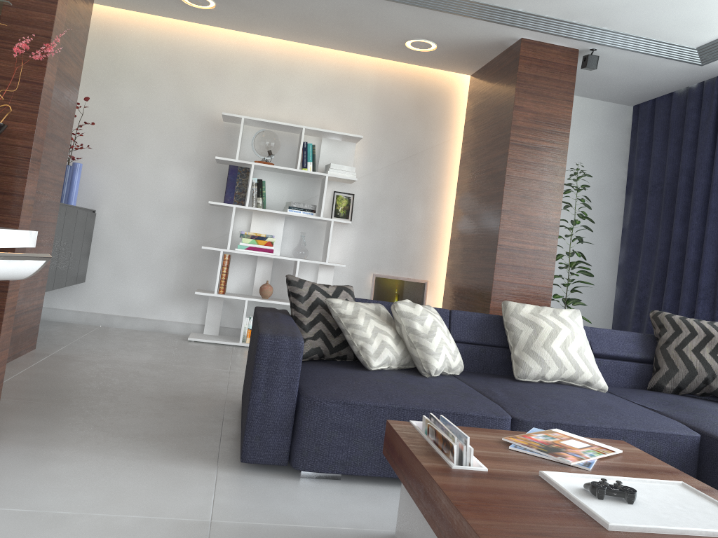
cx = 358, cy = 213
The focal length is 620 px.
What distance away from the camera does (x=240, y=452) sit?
2436mm

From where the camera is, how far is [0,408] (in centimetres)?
257

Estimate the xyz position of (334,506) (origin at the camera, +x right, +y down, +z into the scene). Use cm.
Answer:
(-8, 96, 204)

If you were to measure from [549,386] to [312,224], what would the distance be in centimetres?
278

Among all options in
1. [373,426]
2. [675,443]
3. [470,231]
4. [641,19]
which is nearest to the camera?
[373,426]

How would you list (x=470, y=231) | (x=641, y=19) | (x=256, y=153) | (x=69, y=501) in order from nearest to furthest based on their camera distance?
(x=69, y=501), (x=641, y=19), (x=470, y=231), (x=256, y=153)

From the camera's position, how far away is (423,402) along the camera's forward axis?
7.74ft

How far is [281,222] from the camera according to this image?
5.24 meters

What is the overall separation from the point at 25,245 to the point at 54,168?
5.49 ft

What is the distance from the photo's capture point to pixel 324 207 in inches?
210

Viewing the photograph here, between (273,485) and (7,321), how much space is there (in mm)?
1096

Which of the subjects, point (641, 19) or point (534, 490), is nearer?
point (534, 490)

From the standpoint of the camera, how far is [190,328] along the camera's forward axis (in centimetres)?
509

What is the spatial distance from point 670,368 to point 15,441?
3.10 metres

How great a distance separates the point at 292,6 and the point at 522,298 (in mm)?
2667

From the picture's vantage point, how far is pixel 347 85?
17.8 feet

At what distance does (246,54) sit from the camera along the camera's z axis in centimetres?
528

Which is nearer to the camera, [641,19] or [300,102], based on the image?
[641,19]

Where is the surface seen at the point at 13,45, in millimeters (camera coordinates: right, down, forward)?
(-1219, -593, 2186)

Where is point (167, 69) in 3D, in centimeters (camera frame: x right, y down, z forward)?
(-160, -121, 516)

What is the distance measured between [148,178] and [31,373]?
7.17ft

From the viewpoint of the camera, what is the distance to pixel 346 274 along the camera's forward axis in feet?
17.6
